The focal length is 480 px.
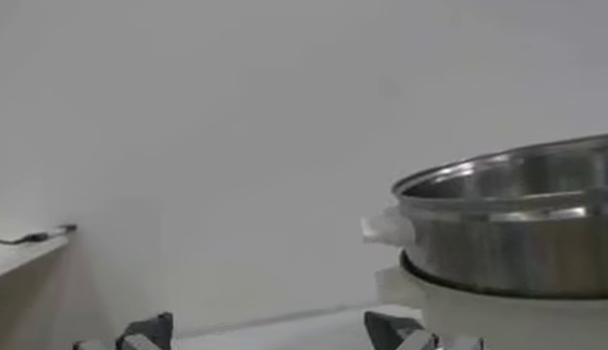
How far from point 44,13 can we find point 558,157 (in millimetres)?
746

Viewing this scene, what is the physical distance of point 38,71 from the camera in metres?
0.74

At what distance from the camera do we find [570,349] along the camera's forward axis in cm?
33.9

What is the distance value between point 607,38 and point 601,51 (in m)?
0.02

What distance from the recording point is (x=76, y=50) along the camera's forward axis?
0.74 m

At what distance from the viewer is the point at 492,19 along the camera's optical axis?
2.427 feet

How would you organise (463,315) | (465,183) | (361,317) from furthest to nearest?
(361,317) → (465,183) → (463,315)

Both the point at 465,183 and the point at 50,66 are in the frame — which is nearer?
the point at 465,183

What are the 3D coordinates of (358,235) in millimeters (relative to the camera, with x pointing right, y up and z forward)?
(82, -95, 764)

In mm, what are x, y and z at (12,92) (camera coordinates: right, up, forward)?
(-475, 135, 740)

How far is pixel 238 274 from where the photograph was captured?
2.516ft

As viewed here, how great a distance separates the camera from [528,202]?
0.34 meters

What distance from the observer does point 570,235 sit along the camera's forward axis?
32.8 cm

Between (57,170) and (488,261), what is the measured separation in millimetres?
666

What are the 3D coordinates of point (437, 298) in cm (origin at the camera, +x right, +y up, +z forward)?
(10.8, -10.2, 40.6)

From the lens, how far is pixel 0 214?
75.4 cm

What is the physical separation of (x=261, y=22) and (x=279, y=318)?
46.3 cm

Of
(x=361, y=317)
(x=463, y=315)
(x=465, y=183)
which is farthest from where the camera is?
(x=361, y=317)

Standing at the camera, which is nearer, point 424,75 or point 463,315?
point 463,315

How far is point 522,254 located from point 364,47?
46.8 centimetres

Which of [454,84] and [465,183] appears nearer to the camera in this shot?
[465,183]

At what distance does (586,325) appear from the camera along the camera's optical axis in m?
0.33

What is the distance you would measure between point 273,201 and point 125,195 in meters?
0.24
